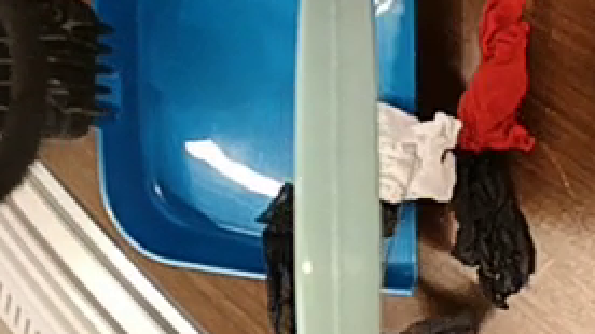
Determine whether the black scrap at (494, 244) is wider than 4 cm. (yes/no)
no

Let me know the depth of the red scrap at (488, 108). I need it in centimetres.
22.3

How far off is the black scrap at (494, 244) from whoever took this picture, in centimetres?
23.0

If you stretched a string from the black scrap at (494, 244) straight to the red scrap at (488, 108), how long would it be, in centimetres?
4.4

